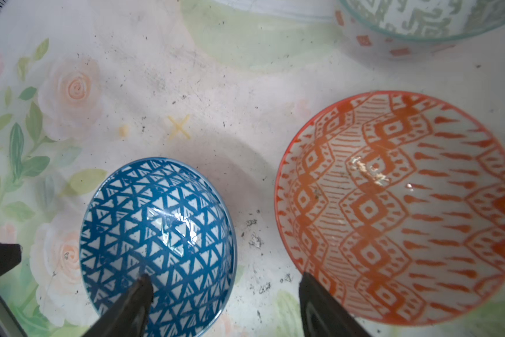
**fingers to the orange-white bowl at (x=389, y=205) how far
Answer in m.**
It measures 0.135m.

